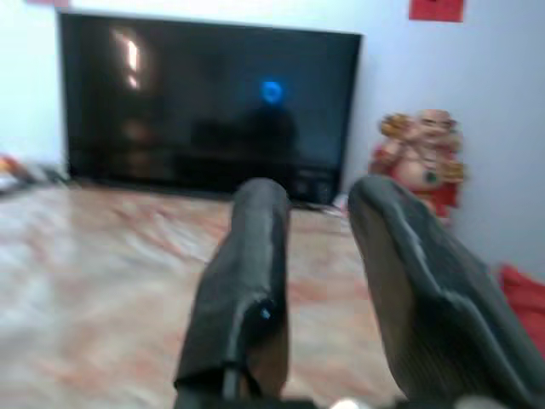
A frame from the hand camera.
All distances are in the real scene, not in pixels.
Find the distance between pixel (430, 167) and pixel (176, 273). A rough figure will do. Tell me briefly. The distance from pixel (430, 167) to pixel (176, 273) is 0.91 meters.
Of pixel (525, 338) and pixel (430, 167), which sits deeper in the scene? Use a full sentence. Looking at pixel (525, 338) and pixel (430, 167), the one further back is pixel (430, 167).
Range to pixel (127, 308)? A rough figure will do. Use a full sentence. Relative to the camera, pixel (127, 308) sits at a depth of 0.36 meters.
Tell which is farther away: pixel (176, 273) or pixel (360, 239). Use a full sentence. Of pixel (176, 273) and pixel (360, 239), the more remote from the camera is pixel (176, 273).
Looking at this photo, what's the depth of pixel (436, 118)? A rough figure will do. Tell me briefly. Measured from the camera, pixel (436, 118) is 1.10 meters away.
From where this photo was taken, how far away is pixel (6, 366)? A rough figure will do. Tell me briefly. The camera sees pixel (6, 366) at a depth of 0.27 meters.
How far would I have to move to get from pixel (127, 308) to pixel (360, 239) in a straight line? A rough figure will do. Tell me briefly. The 3D distance between pixel (127, 308) and pixel (360, 239) comes to 0.34 meters.
